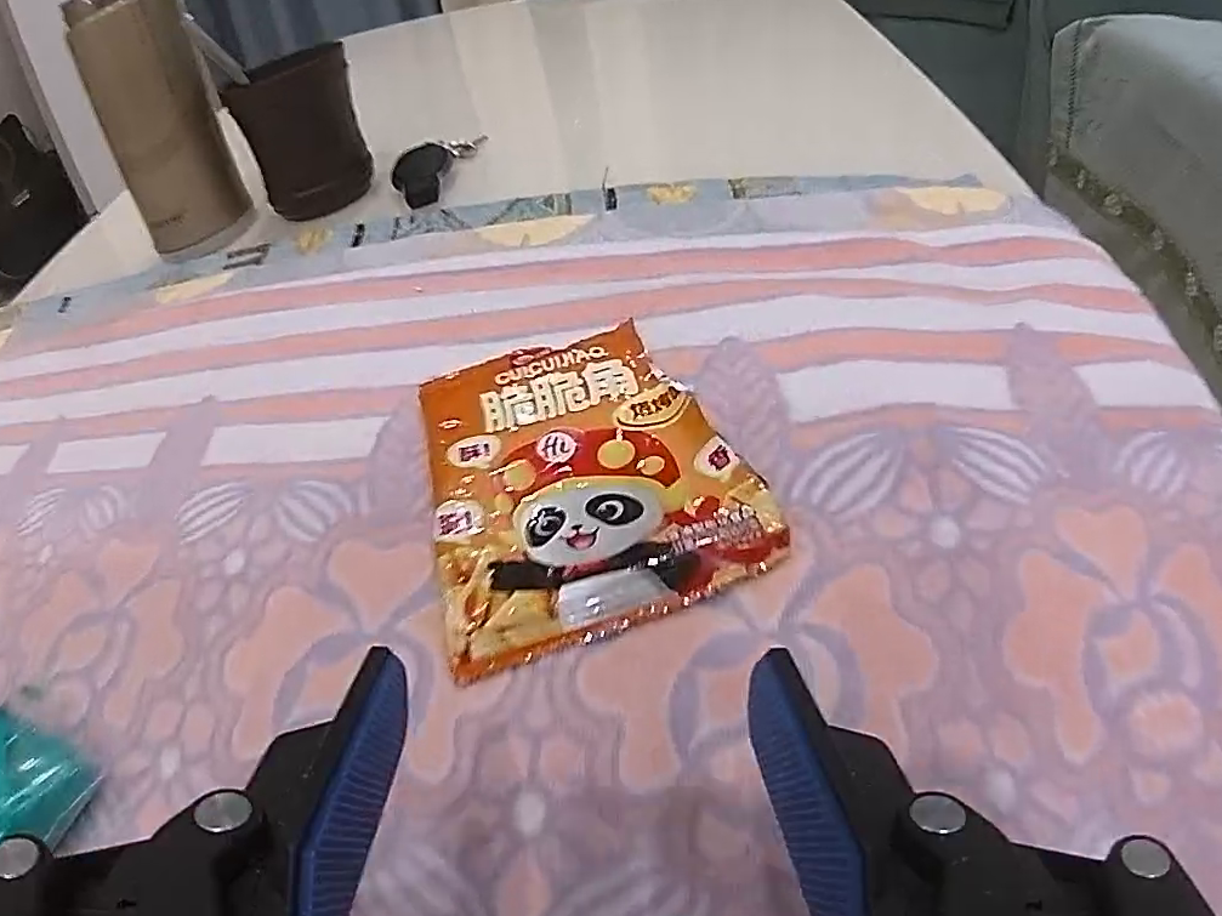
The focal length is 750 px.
[request] When the dark cup is dragged toward the photo's centre, which side of it leads, left or right?
[reply] right
[request] Suppose we store range-from-camera for the brown cylinder @ (131, 46) and the orange snack packet @ (596, 506). Which gets the minimum of the two ranges, the orange snack packet @ (596, 506) or the brown cylinder @ (131, 46)?
[reply] the orange snack packet
[request] Turned a quarter turn counterclockwise, would the orange snack packet @ (596, 506) sit above the dark cup in the picture?
[reply] yes
[request] Which way would a fan aimed from the brown cylinder @ (131, 46) at the orange snack packet @ (596, 506) push the air, left or right as seen by the camera?
[reply] right
[request] Is it true that the orange snack packet @ (596, 506) is closer to the camera than the dark cup?
[reply] yes
